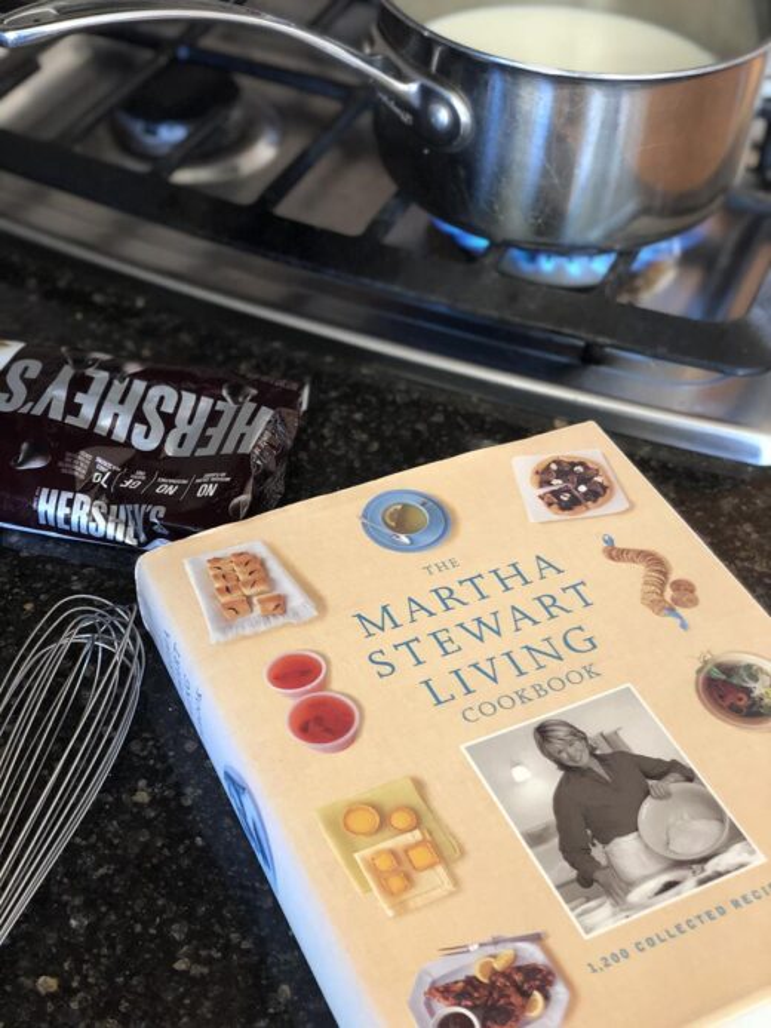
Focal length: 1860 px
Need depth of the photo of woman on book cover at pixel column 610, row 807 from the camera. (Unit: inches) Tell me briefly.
About 28.2 inches.
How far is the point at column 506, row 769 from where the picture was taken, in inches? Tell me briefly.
28.5 inches from the camera.
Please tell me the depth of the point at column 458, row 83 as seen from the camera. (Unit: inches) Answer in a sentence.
I'd estimate 35.7 inches.
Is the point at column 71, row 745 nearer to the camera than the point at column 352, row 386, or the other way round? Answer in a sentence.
The point at column 71, row 745 is in front.
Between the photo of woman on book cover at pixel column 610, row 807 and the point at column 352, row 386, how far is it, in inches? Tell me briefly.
Best guess: 13.3 inches.
